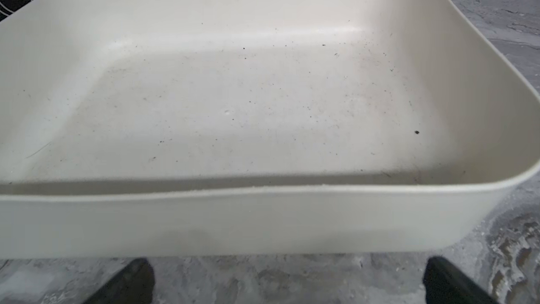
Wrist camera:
How far does the hand have to reach forward to get level with the cream-white shallow plastic bin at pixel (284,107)? Round it.
Answer:
0.16 m
Does the hand's line of travel pass the cream-white shallow plastic bin at a distance of 0.05 m or less?
Answer:
Yes
